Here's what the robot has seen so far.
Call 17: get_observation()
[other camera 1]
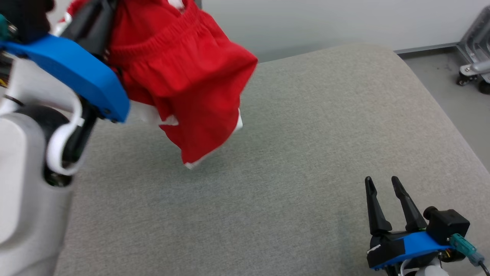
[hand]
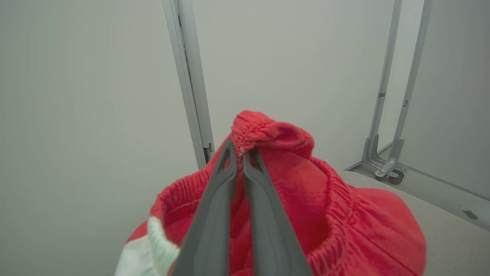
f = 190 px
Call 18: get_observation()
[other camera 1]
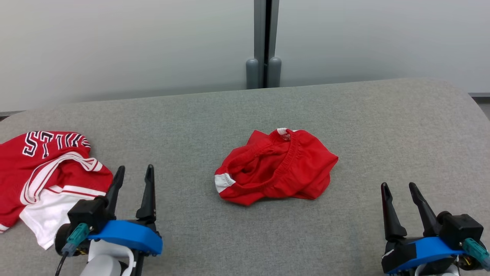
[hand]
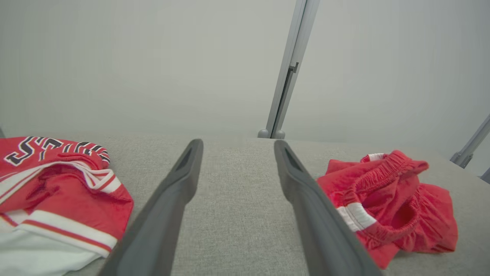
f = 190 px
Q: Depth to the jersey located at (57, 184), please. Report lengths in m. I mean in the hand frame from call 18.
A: 0.173 metres
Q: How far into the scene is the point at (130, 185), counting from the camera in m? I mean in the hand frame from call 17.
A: 0.521 metres
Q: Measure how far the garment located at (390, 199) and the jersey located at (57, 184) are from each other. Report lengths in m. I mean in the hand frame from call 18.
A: 0.332 metres
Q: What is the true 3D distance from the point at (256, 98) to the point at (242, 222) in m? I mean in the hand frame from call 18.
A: 0.507 metres
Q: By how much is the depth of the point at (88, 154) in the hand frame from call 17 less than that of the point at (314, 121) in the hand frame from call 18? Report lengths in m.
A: 0.304 metres
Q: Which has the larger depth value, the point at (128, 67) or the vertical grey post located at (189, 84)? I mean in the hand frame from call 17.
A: the vertical grey post located at (189, 84)
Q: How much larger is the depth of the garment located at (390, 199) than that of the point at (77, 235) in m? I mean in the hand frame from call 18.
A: 0.030 metres
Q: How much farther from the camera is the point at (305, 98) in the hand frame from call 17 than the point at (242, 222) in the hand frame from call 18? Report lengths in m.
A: 0.537 metres
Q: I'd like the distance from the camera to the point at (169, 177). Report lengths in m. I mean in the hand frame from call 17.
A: 0.575 metres
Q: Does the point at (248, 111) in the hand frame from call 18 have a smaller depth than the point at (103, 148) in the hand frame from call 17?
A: nope
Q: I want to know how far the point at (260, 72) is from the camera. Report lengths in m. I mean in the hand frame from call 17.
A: 0.623 metres
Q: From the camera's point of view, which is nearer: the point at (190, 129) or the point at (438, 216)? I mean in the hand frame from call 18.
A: the point at (438, 216)
